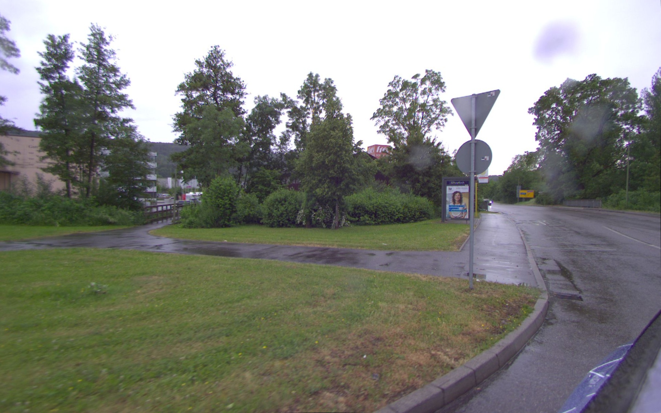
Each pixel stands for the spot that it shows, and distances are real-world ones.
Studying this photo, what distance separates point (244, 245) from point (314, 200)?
7.13m

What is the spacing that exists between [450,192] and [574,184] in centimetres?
4581

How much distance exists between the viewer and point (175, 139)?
32.5 m

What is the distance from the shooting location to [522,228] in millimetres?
17594

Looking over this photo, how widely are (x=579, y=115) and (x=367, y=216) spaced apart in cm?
4759

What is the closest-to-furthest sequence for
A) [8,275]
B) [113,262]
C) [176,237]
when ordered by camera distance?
[8,275] → [113,262] → [176,237]

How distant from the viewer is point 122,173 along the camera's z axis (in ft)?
97.7

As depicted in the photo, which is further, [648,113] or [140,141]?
[648,113]

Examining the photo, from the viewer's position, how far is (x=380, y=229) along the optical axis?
17.8 metres

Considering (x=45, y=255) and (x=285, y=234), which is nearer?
(x=45, y=255)

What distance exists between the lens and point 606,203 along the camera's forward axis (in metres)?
40.2

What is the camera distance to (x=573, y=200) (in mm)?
51381

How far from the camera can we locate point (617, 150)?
5176cm

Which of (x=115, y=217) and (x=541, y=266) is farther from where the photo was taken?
(x=115, y=217)

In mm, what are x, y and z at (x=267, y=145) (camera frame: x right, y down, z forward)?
(-5730, -5418, 33528)

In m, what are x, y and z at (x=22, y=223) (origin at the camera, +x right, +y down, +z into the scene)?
(-16.99, 1.12, 19.15)

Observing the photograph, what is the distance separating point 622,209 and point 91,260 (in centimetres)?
4059

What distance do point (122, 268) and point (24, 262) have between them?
2882 millimetres

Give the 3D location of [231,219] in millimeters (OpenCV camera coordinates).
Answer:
(-5791, 999, 20862)

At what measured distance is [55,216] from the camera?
65.2 feet

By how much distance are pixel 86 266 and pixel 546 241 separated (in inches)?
587

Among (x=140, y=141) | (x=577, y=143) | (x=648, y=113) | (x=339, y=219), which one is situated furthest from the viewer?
(x=577, y=143)

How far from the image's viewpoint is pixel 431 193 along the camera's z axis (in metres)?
26.8
